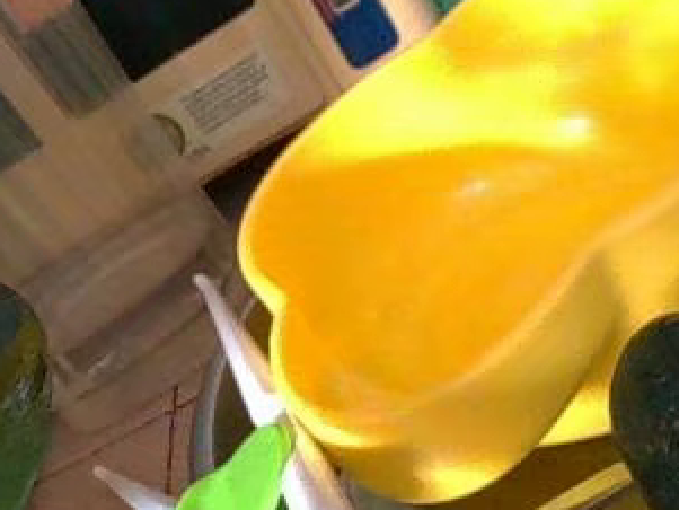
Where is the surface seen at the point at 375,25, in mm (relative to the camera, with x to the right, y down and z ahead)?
(11, -73, 298)

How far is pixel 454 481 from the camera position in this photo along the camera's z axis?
125mm

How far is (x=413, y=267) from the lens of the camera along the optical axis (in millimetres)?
205

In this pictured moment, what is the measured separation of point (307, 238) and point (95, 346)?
4.33 inches

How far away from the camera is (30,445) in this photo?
0.093m

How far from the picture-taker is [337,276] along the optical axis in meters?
0.193

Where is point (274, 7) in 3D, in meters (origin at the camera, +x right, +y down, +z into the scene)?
(-0.021, -0.078, 0.291)

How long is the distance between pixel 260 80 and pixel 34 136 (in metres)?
0.075

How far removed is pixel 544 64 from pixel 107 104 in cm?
14.2

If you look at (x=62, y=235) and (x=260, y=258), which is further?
(x=62, y=235)

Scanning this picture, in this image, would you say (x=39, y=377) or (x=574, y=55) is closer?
(x=39, y=377)

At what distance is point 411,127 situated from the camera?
216mm

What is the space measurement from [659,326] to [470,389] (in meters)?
0.027

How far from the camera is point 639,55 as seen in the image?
7.80 inches

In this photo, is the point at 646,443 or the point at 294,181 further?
the point at 294,181

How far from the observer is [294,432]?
0.133 metres

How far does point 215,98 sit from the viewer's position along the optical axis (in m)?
0.302

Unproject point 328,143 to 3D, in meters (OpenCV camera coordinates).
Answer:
(-0.003, -0.025, 0.210)

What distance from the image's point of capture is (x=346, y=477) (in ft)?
0.428

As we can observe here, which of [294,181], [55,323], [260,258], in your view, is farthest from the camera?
[55,323]

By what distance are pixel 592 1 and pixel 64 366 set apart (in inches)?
7.07

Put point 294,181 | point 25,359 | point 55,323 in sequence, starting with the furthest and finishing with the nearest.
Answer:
point 55,323
point 294,181
point 25,359

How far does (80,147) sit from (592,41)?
15.8cm
